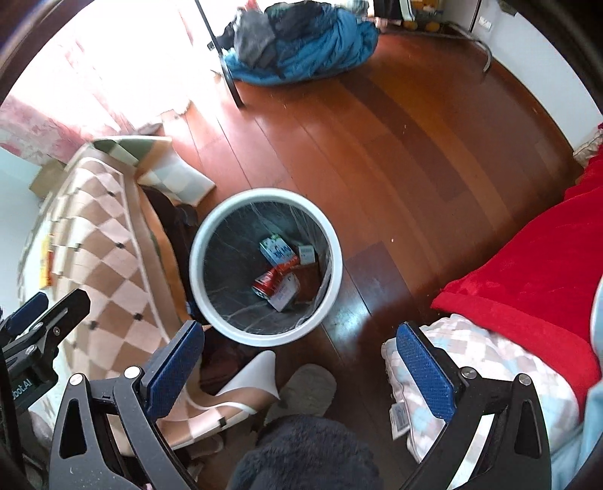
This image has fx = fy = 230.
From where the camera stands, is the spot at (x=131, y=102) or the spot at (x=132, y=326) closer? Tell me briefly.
The spot at (x=132, y=326).
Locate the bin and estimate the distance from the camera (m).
(x=265, y=339), 0.323 metres
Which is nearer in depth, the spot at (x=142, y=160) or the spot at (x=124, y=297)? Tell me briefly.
The spot at (x=124, y=297), it seems.
